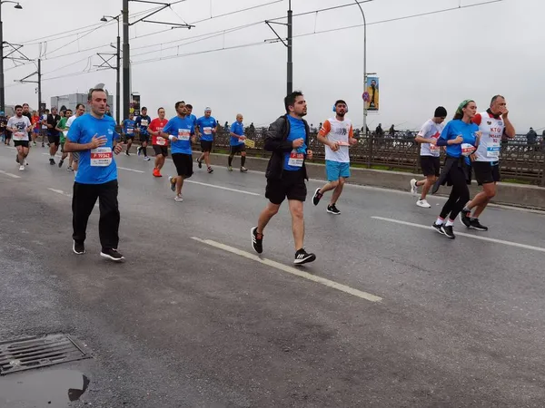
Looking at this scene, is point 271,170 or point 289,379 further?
point 271,170

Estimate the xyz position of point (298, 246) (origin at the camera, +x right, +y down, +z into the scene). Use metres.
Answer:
(0.26, 0.43, 6.33)

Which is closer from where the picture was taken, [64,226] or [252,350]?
[252,350]

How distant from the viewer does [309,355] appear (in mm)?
3951

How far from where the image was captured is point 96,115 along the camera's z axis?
6.44m

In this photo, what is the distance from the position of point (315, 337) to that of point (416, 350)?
67 cm

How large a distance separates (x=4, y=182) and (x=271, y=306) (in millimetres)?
9975

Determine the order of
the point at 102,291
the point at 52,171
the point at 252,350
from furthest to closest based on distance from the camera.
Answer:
the point at 52,171 → the point at 102,291 → the point at 252,350

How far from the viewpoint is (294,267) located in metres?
6.27

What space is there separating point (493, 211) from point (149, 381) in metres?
8.68

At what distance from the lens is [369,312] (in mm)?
4840

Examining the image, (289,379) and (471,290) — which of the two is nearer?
(289,379)

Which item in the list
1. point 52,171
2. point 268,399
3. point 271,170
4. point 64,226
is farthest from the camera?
point 52,171

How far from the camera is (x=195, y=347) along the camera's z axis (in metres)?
4.08

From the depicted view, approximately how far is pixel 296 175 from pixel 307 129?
527 mm

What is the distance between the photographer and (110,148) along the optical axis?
6539 millimetres

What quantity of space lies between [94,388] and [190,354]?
2.19 feet

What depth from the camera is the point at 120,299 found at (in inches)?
200

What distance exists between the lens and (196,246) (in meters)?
7.25

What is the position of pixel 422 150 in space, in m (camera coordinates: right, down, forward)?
(2.72, -0.96, 11.32)

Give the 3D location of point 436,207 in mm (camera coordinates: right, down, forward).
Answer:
(2955, 57, 11289)

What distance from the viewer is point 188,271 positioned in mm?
6039

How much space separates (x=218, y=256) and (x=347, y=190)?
7352mm
